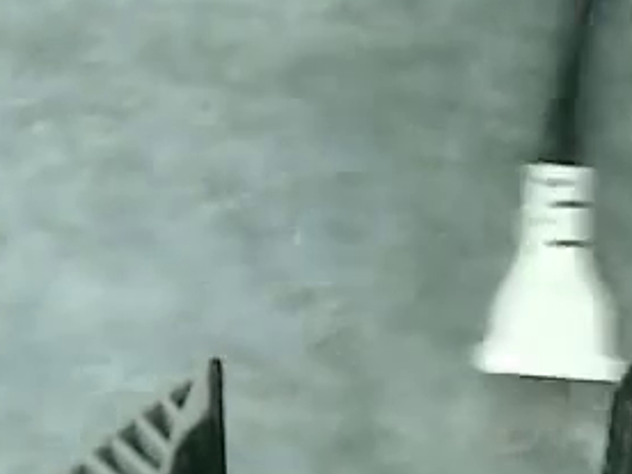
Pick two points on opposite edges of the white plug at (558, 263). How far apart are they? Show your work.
Actual size ≈ 4.0 cm
Edges: (548, 376), (567, 166)
Apparent size = √((567 − 548)² + (376 − 166)²) = 211 px
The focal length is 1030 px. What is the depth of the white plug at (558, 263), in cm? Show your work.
Distance = focal length × actual size / apparent size = 1030 × 4.0 / 211 = 19.5 cm
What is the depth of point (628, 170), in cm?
19.3
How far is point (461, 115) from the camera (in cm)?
18.8
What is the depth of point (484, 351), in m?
0.194
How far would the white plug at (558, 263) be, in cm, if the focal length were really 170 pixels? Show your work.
Distance = focal length × actual size / apparent size = 170 × 4.0 / 211 = 3.2 cm
